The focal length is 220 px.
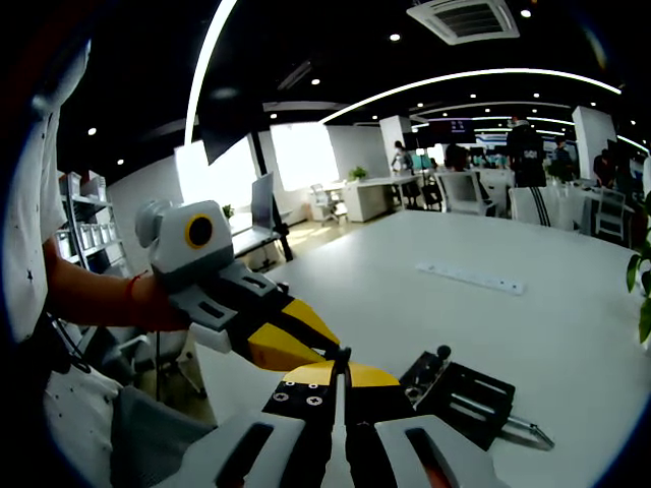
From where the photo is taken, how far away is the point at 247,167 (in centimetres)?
387.0

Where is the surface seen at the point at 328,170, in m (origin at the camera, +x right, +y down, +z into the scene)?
(-0.199, -2.342, 5.261)

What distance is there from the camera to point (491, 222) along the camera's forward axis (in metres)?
0.775

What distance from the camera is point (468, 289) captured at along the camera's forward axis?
16.72 inches

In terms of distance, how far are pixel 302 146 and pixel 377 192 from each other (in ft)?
7.306

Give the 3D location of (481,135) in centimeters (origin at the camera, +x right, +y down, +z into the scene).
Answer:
(416.4, -356.7, 434.8)

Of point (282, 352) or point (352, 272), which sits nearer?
point (282, 352)

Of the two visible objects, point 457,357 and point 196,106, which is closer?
point 457,357

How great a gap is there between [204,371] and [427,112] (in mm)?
7365

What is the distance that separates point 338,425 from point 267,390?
0.136m

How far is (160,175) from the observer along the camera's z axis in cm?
279.1

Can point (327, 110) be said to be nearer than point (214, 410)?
No

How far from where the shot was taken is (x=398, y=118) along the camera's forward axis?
507.0 cm

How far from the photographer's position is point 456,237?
70.7cm

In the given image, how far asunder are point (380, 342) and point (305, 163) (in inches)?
205.62

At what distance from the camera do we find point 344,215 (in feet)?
15.107

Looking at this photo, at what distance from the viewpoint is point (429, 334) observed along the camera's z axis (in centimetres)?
34.2

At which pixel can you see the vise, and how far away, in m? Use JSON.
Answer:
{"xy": [463, 392], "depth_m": 0.191}
